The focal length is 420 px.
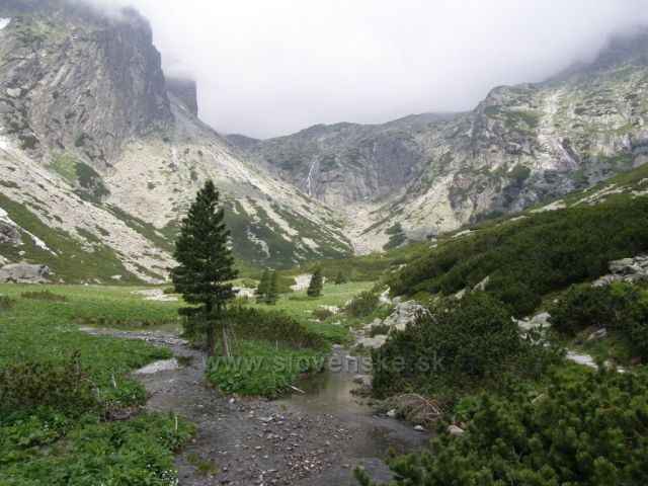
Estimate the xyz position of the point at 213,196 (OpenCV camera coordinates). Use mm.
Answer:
(-6838, -2841, 25953)

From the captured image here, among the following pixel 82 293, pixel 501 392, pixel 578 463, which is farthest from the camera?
pixel 82 293

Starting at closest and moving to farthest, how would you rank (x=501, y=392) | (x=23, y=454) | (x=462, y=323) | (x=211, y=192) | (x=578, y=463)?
1. (x=578, y=463)
2. (x=23, y=454)
3. (x=501, y=392)
4. (x=462, y=323)
5. (x=211, y=192)

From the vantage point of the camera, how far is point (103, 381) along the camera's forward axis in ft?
61.3

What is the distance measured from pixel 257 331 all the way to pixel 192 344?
16.6 feet

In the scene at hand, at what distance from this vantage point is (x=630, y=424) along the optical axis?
7371mm

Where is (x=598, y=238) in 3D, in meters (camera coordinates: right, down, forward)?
(16.74, -0.28, 25.62)

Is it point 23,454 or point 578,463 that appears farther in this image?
point 23,454

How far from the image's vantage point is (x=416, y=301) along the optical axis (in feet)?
130

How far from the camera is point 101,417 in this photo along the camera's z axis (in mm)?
15648

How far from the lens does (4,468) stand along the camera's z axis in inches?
424

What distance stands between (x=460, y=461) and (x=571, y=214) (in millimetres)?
32935

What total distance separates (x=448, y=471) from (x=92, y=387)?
1549cm

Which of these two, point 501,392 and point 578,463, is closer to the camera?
point 578,463

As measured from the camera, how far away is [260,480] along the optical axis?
12.3 metres

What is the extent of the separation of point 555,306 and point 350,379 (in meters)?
12.0

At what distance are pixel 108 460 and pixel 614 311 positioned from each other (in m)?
19.4

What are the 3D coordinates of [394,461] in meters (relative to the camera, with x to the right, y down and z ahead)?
(1.41, 4.38, 8.45)

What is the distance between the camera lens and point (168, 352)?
28453 millimetres

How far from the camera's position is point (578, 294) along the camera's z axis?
65.5 feet

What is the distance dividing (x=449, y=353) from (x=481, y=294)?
305 inches

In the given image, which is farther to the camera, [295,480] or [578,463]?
[295,480]

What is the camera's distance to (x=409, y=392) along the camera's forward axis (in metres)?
19.7
